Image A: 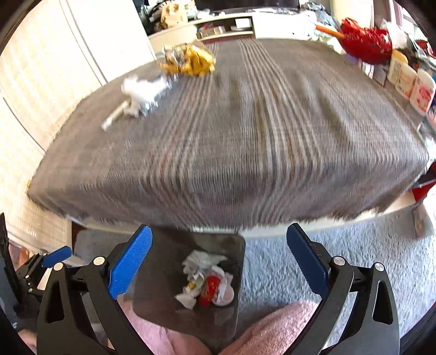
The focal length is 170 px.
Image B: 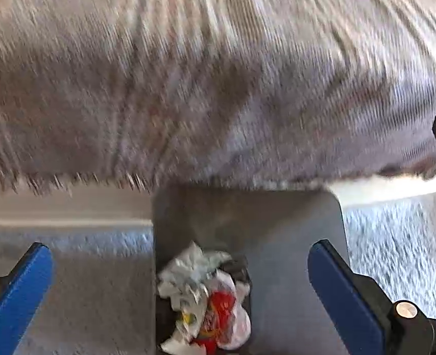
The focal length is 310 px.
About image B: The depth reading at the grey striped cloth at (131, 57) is 13.7 centimetres.
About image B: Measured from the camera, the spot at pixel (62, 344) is 36.9 centimetres away.
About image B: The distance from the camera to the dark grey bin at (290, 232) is 28.7 centimetres.
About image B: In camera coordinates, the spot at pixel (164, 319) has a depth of 37.8 centimetres.
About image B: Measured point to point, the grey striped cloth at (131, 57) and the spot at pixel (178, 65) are 2.3 centimetres apart.
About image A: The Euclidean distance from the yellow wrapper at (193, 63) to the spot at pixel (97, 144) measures 21.7 centimetres.
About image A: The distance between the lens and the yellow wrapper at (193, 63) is 24.3 centimetres.
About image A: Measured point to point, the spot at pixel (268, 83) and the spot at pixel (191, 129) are 13.8 centimetres apart.
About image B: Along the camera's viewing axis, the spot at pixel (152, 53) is 13.8 centimetres out.
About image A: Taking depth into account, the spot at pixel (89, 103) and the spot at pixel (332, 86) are 67.6 centimetres apart.
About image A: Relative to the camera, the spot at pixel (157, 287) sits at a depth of 41.9 centimetres.
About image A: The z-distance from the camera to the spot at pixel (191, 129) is 18.6 centimetres.
